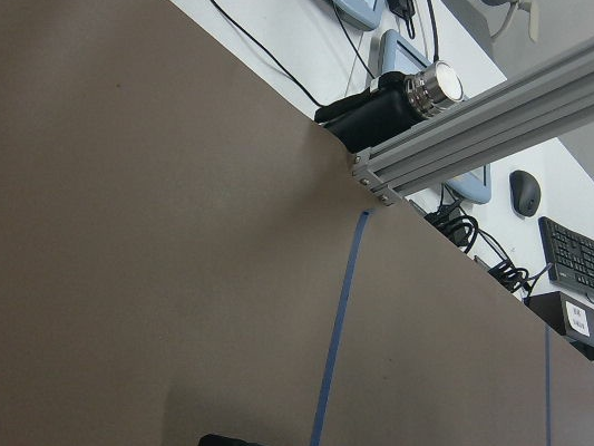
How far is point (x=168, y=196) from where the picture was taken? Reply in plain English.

41.5 cm, roughly.

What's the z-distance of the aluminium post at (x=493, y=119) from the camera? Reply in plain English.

It's 46.6 cm away.

